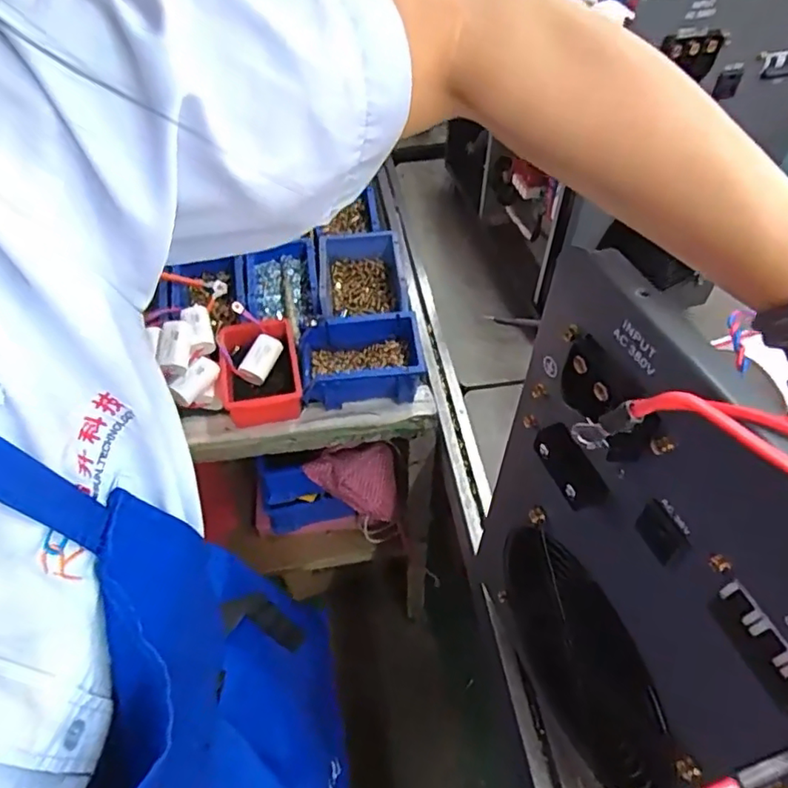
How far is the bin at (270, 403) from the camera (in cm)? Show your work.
Edge pixels: (261, 320), (261, 425)
True span ~ 14.0 cm
Span in the image = 425 - 320 = 105 px
Focal length ~ 590 px
Distance from the camera = focal length * true span / span in the image = 590 * 14.0 / 105 = 78.7 cm
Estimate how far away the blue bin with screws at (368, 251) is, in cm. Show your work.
Edge pixels: (318, 277), (406, 278)
True span ~ 13.0 cm
Span in the image = sqrt((406 - 318)**2 + (278 - 277)**2) = 88 px
Distance from the camera = focal length * true span / span in the image = 590 * 13.0 / 88 = 87.2 cm
